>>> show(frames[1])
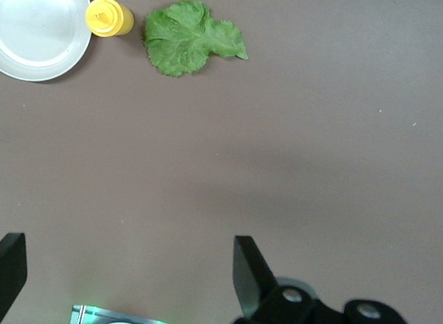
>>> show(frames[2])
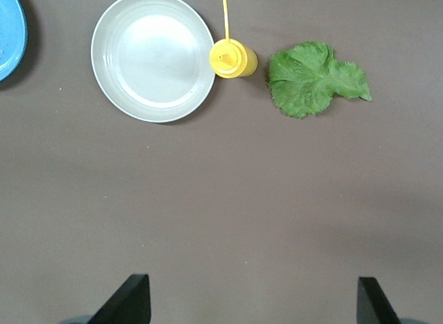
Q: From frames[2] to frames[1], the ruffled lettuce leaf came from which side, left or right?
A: Right
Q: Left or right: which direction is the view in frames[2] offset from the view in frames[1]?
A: Left
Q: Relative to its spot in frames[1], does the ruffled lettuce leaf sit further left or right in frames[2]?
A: Right
